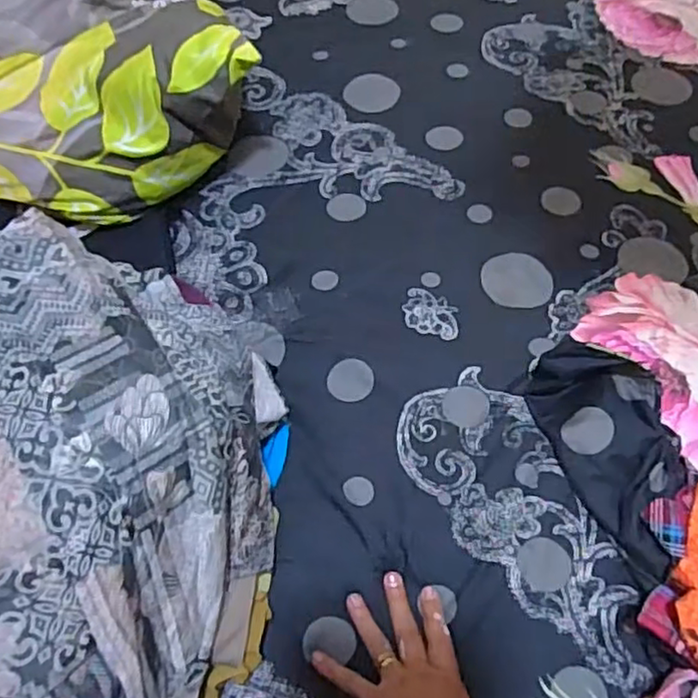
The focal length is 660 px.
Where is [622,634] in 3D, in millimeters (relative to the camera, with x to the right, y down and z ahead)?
(226, 235, 551)

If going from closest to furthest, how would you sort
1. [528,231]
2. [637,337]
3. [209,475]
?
[209,475] < [637,337] < [528,231]

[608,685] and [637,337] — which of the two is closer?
[608,685]

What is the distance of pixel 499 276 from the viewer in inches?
28.68

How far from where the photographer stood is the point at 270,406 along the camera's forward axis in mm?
576

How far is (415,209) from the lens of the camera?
0.781 m

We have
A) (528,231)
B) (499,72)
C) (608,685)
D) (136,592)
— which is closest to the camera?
(136,592)

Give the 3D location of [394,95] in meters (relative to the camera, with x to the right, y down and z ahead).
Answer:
(0.061, -0.339, 0.887)

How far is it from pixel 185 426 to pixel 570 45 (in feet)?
2.656

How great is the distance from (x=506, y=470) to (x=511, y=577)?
9.5cm

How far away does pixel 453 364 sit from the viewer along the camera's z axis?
67.2cm

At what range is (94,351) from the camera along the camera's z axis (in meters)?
0.442

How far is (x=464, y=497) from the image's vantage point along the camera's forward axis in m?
0.609

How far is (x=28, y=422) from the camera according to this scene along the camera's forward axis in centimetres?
40.0

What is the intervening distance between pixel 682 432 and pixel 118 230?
0.628 m

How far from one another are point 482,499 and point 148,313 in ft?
1.113

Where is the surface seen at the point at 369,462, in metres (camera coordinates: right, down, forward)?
(0.019, 0.107, 0.624)

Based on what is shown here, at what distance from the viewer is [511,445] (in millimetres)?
629

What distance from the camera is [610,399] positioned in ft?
2.009

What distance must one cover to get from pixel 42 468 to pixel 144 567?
0.296 feet

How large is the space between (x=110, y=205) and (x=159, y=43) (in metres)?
0.179

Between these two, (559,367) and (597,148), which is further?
(597,148)

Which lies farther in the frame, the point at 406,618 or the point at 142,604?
the point at 406,618
